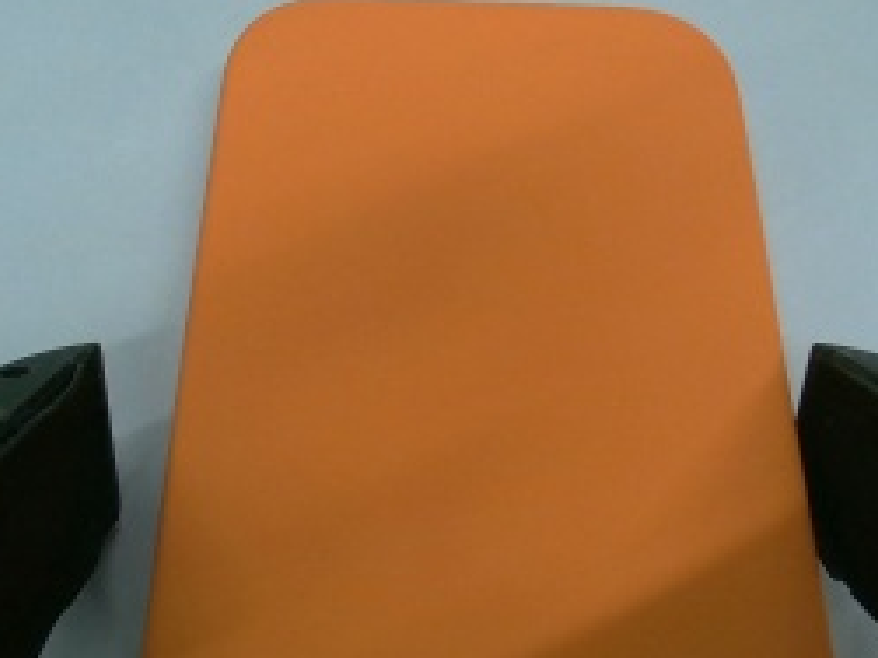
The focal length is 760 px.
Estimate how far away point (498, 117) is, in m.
0.099
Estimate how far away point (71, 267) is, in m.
0.110
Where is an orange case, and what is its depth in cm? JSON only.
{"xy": [473, 414], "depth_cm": 8.5}
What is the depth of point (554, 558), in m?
0.080
